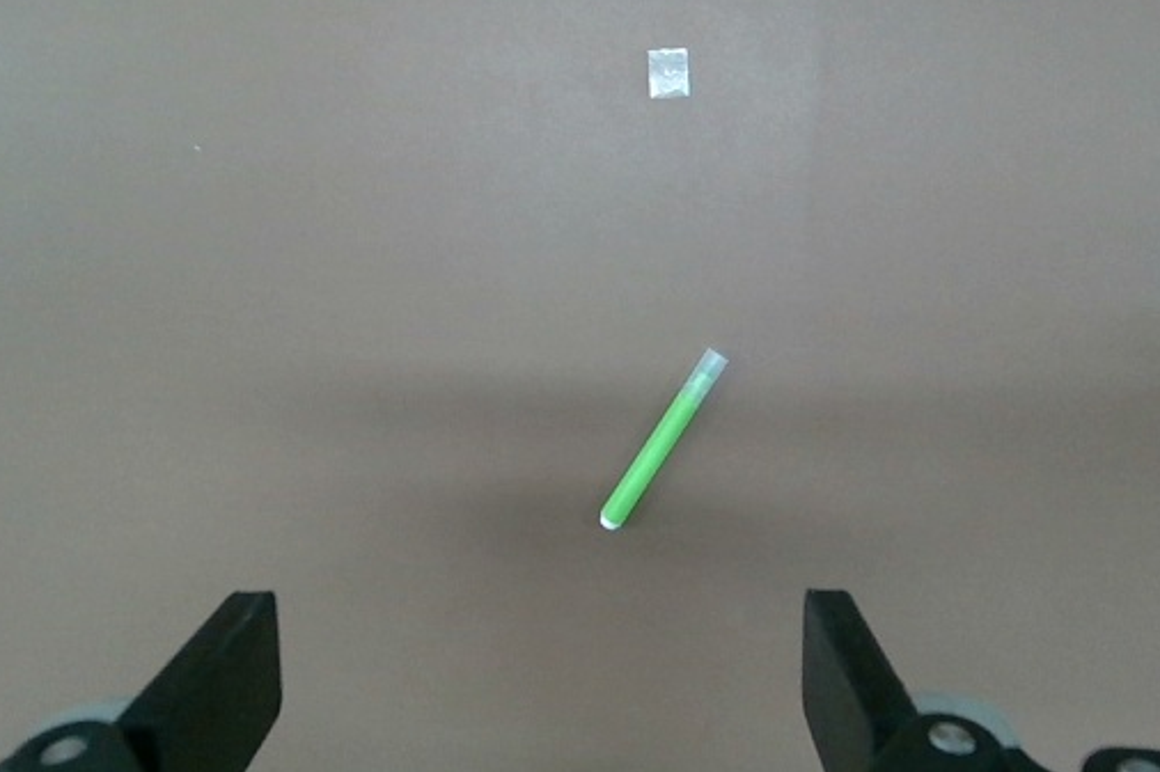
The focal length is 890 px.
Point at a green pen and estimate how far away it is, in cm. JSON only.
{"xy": [661, 445], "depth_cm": 55.8}
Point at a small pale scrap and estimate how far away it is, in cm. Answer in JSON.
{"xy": [665, 62], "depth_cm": 54.6}
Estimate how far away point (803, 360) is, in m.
0.558
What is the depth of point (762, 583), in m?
0.571
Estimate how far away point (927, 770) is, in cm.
9.8
